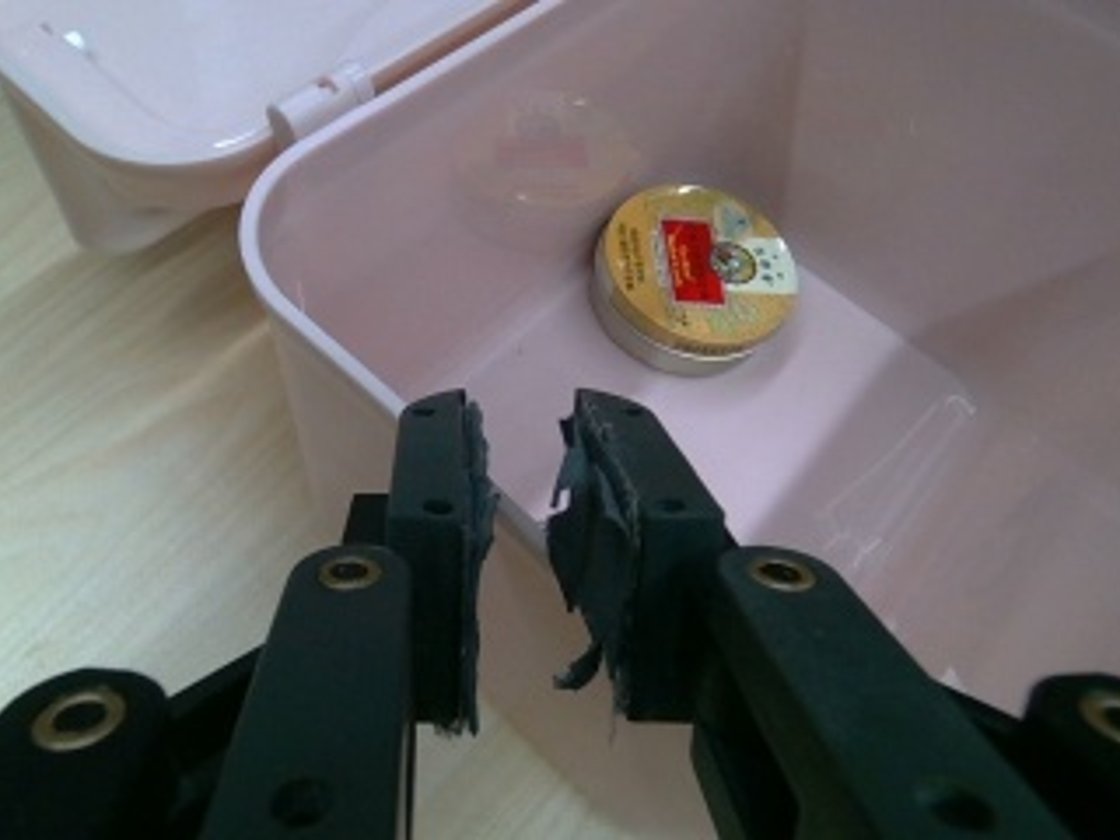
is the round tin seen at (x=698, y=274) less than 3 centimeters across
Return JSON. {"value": false}
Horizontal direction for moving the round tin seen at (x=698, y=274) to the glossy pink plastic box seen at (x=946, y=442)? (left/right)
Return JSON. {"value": "right"}
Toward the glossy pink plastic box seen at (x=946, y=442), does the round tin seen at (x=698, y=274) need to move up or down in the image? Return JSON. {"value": "down"}
